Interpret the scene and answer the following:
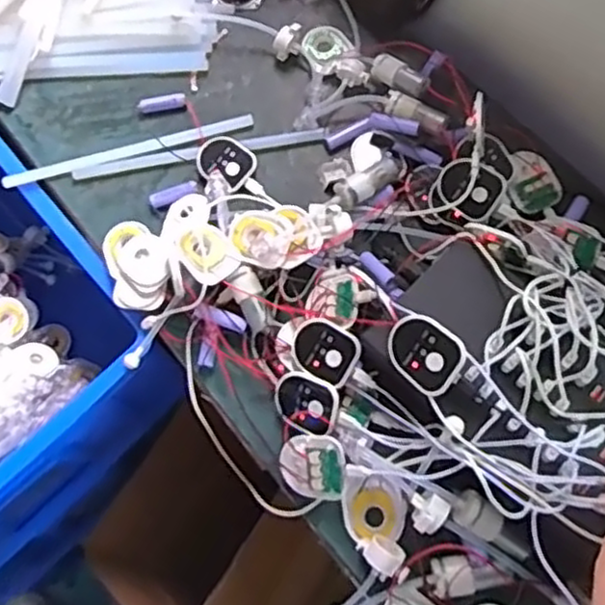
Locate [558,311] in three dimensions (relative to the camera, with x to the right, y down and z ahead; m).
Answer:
(0.190, 0.004, 0.545)

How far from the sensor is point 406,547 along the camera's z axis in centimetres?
58.9

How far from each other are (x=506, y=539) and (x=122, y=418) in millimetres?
459

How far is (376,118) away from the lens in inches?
26.61

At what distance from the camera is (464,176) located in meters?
0.630

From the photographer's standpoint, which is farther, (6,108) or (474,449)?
(6,108)

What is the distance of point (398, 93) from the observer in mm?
670

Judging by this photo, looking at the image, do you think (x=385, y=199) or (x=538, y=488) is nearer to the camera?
(x=538, y=488)

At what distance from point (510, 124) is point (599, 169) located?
0.417ft

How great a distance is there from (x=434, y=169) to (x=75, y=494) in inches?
22.40

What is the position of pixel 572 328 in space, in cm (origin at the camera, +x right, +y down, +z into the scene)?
(19.6, 1.7, 53.4)

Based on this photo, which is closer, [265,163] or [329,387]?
[329,387]

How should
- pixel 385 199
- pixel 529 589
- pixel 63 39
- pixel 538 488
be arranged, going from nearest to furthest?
pixel 538 488
pixel 529 589
pixel 385 199
pixel 63 39

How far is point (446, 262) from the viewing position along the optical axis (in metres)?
0.589

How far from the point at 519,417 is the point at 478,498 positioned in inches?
3.12

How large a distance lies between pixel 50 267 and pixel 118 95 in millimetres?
281

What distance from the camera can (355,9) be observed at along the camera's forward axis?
0.727 m

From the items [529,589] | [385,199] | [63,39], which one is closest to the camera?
[529,589]

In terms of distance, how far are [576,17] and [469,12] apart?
0.108 metres

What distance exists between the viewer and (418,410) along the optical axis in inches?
23.70

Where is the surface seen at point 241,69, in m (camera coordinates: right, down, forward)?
(-0.065, -0.250, 0.733)

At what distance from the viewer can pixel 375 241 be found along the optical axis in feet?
2.206

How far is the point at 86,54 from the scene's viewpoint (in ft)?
2.412
